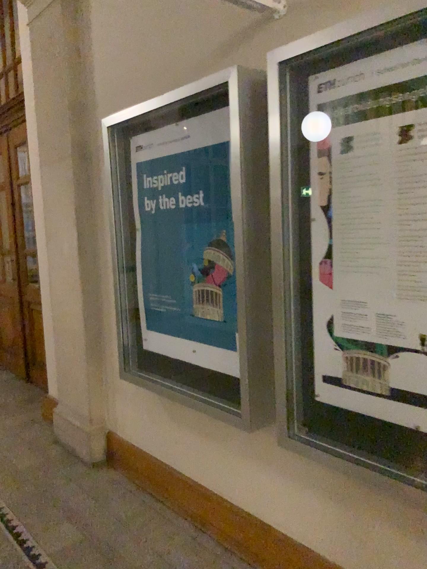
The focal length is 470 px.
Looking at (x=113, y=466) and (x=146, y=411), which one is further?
(x=113, y=466)

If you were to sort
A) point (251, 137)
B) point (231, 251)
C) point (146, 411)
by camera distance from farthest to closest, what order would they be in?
point (146, 411), point (231, 251), point (251, 137)

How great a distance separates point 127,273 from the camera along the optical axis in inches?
106

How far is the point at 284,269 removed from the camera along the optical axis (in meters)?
1.82

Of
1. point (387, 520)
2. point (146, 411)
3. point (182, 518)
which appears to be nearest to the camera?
point (387, 520)

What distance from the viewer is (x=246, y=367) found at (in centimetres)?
202

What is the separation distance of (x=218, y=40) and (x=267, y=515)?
217 cm

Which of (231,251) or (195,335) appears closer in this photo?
(231,251)

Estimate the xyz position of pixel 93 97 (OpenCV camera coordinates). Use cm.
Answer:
(-76, -115, 302)

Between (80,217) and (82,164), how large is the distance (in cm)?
36

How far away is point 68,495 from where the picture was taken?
284cm

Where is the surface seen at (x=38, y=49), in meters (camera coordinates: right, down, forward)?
(-1.20, -1.58, 3.27)

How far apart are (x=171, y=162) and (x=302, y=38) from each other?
887 mm

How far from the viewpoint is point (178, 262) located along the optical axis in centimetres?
240

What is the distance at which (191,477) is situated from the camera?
2.61 meters

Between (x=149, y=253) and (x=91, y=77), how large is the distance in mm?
1295

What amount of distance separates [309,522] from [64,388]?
2.22m

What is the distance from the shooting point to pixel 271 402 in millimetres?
1939

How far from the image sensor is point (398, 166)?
57.9 inches

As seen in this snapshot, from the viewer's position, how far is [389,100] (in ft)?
4.84

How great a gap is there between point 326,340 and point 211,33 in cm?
145

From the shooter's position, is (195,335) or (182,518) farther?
(182,518)

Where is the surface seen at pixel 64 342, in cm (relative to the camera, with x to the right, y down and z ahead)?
(-109, 47, 350)
